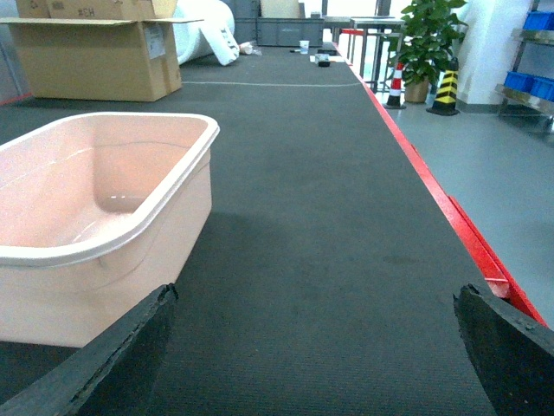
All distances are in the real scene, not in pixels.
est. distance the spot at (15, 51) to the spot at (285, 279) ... 147 cm
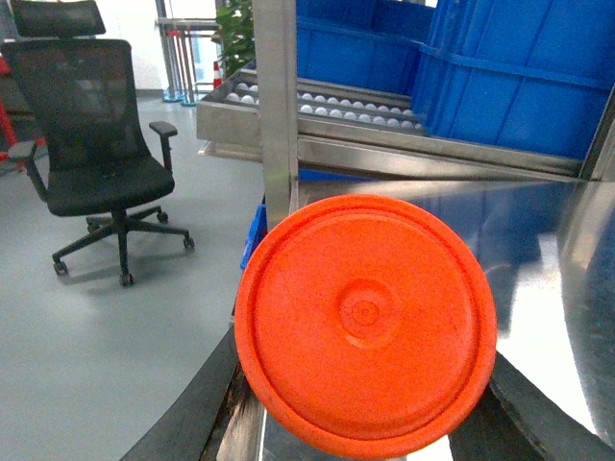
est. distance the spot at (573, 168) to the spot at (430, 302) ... 89 cm
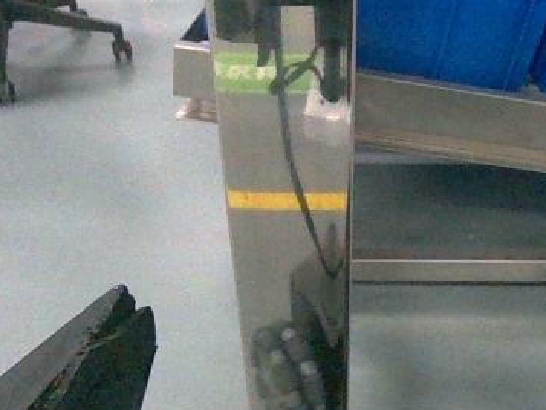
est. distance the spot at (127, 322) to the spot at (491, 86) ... 82 cm
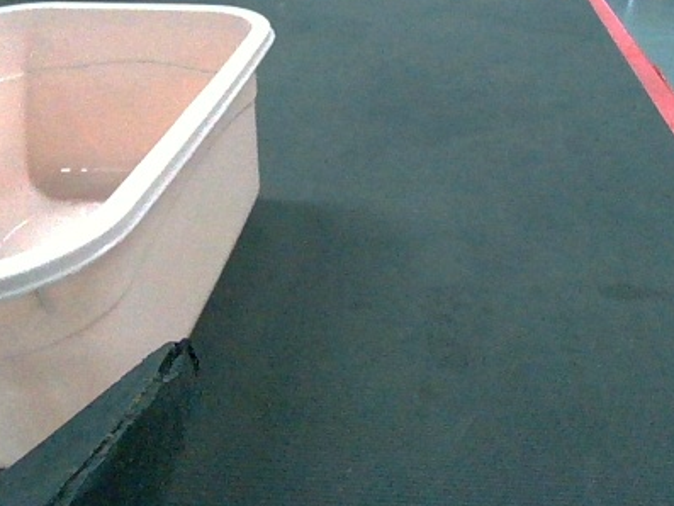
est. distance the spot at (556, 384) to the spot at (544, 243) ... 14 cm
